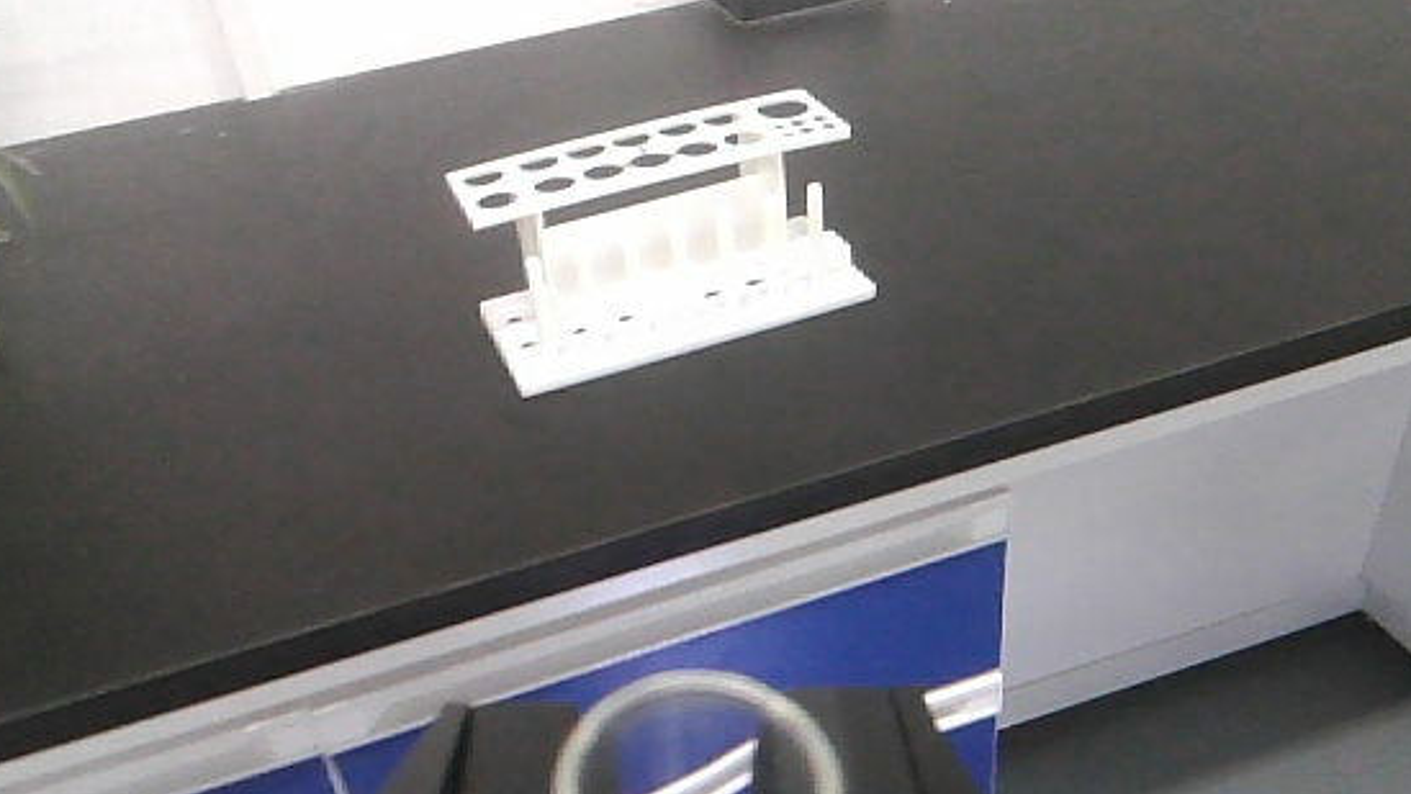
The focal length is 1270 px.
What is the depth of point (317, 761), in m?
0.643
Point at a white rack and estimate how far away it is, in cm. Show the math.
Location: (638, 283)
Endpoints: (639, 124), (698, 347)
Span in the image = sqrt((698 - 639)^2 + (347 - 124)^2) = 231 px
Physical span ≈ 13.2 cm
Distance = focal length * physical span / span in the image = 1270 * 13.2 / 231 = 72.6 cm
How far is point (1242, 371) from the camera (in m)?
0.653
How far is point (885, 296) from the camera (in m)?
0.736
